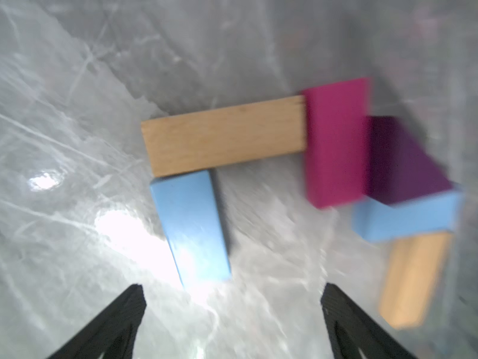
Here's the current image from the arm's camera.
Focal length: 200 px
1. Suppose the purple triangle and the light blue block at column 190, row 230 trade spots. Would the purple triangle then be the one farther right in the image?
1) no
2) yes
1
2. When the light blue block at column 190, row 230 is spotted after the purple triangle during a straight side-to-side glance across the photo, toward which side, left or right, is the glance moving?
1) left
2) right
1
